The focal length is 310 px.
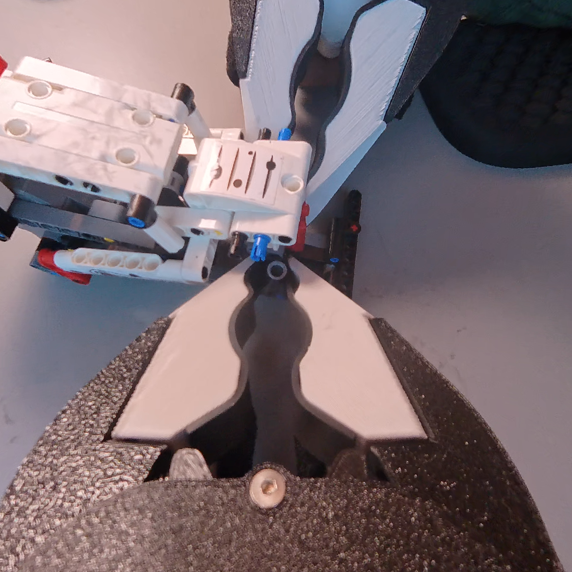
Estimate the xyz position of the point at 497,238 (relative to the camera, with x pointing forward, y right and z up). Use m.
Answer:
(0.193, 0.128, 0.028)

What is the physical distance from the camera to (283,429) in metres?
0.147

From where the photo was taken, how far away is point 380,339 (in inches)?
3.51

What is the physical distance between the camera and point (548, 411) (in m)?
0.159

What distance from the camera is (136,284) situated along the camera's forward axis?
0.167 meters

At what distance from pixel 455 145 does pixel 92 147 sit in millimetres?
217

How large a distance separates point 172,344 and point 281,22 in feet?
0.425

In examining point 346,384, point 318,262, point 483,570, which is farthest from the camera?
point 318,262

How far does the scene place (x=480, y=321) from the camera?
173 millimetres

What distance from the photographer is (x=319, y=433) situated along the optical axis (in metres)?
0.070

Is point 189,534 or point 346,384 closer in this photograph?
point 189,534

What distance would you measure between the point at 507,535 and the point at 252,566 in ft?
0.135

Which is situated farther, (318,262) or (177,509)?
(318,262)

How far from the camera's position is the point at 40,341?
0.152m

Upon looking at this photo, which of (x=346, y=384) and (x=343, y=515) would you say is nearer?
(x=343, y=515)

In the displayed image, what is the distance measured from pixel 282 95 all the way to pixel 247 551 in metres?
0.146

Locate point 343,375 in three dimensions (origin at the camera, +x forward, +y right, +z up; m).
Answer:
(0.078, 0.014, -0.023)

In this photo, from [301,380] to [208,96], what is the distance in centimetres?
21.7

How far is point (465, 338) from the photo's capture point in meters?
0.169

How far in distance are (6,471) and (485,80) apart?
345 mm

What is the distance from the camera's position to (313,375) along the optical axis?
0.078 metres

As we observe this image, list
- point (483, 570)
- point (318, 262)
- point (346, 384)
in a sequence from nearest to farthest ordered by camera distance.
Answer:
point (483, 570) → point (346, 384) → point (318, 262)

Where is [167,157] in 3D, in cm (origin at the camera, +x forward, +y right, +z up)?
(9.9, -3.8, 4.1)
